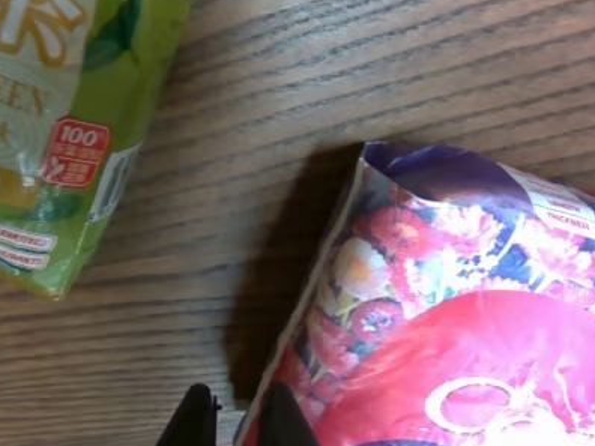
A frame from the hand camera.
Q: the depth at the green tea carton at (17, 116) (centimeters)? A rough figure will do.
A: ~9 cm.
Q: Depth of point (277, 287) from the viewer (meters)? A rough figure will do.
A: ~0.17 m.
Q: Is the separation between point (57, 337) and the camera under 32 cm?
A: Yes.
